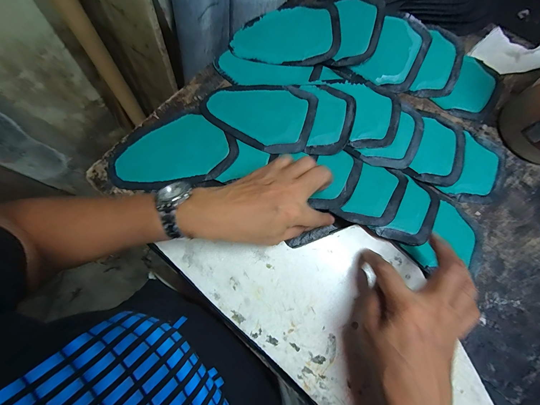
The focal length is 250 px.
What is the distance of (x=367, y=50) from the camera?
1.199 ft

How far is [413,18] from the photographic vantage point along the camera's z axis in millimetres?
363

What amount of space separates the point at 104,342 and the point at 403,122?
0.399 m

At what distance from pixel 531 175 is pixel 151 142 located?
0.518m

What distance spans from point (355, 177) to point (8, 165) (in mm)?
988

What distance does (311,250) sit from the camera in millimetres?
293

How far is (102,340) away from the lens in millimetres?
173

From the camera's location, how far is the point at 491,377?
0.897 ft

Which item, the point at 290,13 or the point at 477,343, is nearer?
the point at 477,343

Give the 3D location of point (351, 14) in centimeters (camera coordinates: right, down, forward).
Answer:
(12.0, -27.9, 37.3)

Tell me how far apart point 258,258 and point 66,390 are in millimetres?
183

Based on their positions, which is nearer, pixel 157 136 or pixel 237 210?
pixel 237 210

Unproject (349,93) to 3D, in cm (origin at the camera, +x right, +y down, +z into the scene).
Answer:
(11.2, -15.4, 35.4)

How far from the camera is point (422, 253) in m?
0.284

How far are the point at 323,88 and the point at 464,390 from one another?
0.385 m

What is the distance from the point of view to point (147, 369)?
17.9cm

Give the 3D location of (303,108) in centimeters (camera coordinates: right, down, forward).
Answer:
(4.6, -13.0, 34.8)

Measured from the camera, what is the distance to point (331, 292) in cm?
27.9

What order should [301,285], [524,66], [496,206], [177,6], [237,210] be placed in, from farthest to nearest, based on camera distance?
[177,6]
[524,66]
[496,206]
[301,285]
[237,210]

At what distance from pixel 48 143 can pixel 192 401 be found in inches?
38.39

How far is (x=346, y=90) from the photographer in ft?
1.171

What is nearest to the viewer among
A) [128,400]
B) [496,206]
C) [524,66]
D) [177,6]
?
[128,400]
